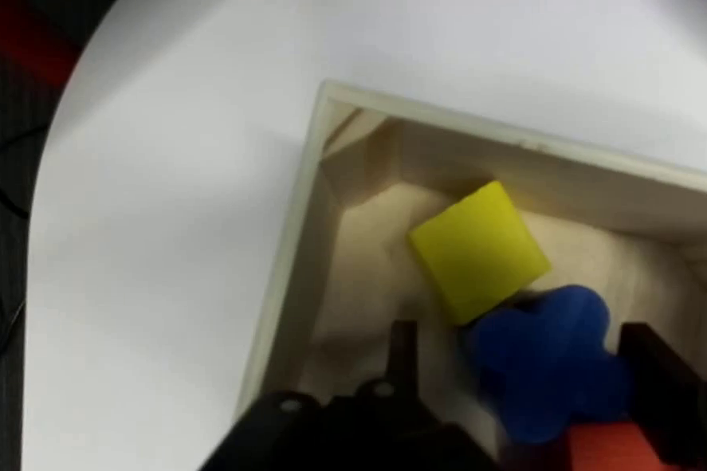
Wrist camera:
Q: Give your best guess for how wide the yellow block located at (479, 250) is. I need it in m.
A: The breadth of the yellow block located at (479, 250) is about 0.03 meters.
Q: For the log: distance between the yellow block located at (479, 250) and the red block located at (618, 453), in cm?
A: A string stretched from the yellow block located at (479, 250) to the red block located at (618, 453) would measure 6 centimeters.
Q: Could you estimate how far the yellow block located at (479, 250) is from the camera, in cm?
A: The yellow block located at (479, 250) sits 16 centimeters from the camera.
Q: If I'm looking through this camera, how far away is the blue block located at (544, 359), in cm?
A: From the lens, the blue block located at (544, 359) is about 15 centimeters away.
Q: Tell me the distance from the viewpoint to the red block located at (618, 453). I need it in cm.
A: From the lens, the red block located at (618, 453) is about 15 centimeters away.
